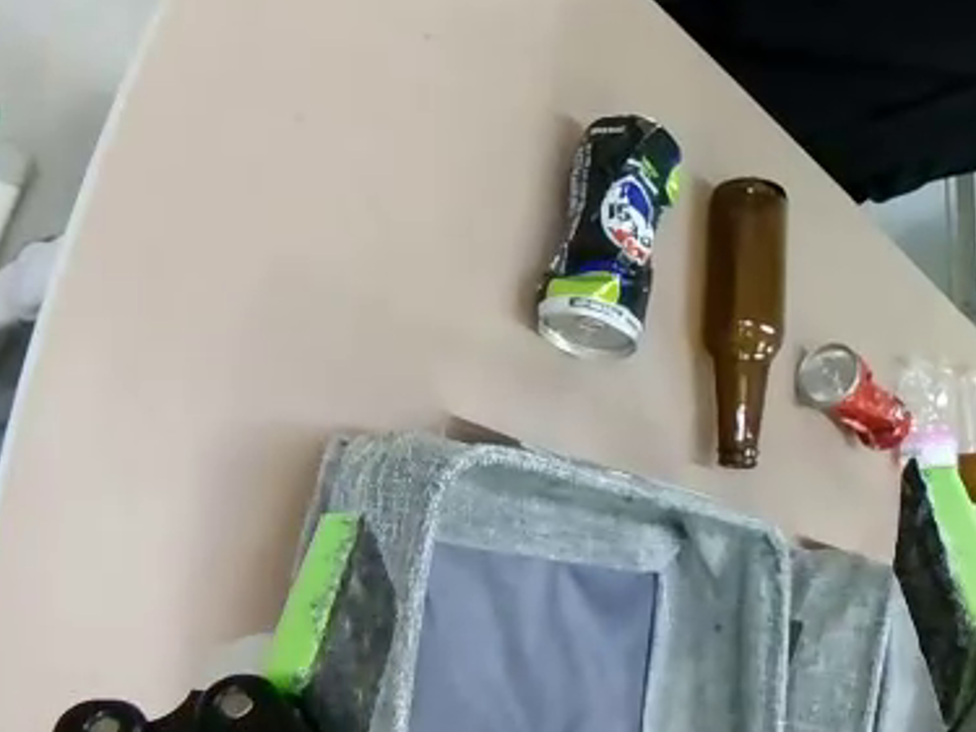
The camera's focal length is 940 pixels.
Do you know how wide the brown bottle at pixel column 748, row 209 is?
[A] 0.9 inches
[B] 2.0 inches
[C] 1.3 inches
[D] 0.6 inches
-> B
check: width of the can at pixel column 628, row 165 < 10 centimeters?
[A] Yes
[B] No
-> A
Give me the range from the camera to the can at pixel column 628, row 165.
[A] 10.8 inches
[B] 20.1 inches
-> B
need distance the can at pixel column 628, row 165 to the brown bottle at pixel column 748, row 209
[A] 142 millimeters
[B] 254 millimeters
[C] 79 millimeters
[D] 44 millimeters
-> A
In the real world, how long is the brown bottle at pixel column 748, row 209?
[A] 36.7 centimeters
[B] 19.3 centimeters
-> B
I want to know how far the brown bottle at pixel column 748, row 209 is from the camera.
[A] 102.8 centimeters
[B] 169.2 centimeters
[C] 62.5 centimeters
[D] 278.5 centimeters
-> C
